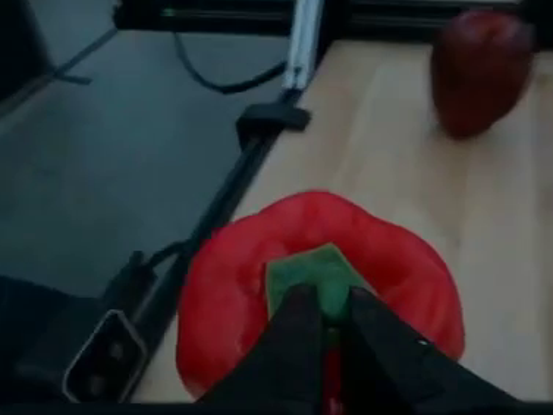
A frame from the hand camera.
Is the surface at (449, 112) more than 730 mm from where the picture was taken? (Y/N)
N
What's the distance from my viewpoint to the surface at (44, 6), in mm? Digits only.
2336
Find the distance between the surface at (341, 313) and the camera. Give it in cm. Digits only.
9.5
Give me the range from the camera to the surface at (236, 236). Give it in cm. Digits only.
12.4
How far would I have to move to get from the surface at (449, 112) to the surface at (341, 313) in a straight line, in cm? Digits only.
29.1
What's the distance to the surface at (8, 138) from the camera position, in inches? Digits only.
71.6
